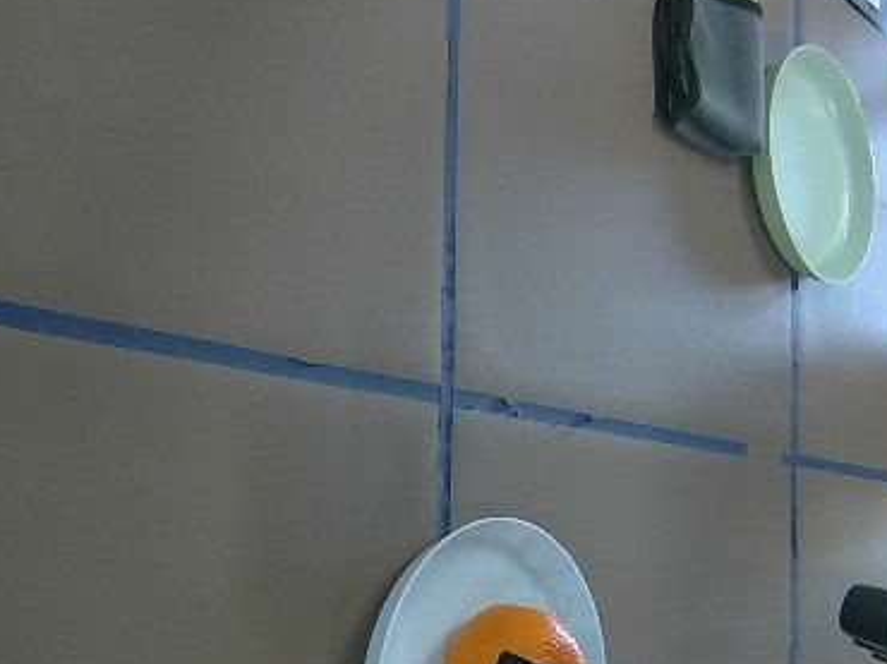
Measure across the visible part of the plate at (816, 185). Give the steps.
Real span ≈ 17.9 cm
Opposite edges: (812, 46), (812, 274)
Span in the image = 274 − 46 = 228 px
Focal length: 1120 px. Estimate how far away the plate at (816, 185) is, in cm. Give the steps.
Depth = focal length × real span ÷ span in the image = 1120 × 17.9 ÷ 228 = 87.9 cm
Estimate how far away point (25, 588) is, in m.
0.422
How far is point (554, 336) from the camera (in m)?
0.653
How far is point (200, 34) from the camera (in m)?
0.487
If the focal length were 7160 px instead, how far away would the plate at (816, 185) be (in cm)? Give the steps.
Depth = focal length × real span ÷ span in the image = 7160 × 17.9 ÷ 228 = 562.1 cm
